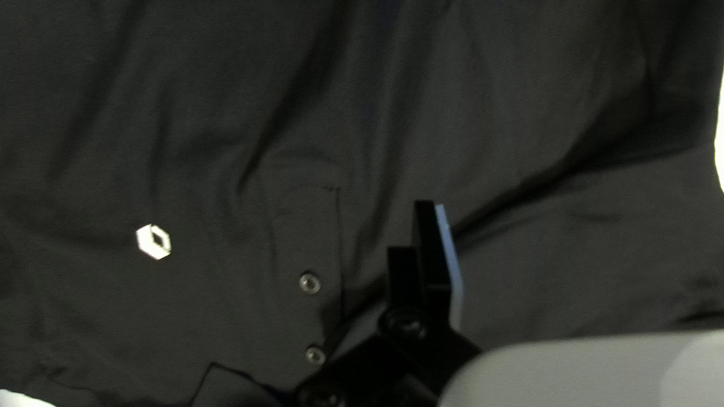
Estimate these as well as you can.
**Estimate depth: point <398, 322>. Measure in mm.**
approx. 102 mm

**Say the depth of the shirt at <524, 76>. Measure in mm.**
approx. 215 mm

**For point <624, 77> and the small white logo at <154, 242>, which is farther from the camera?**
the small white logo at <154, 242>

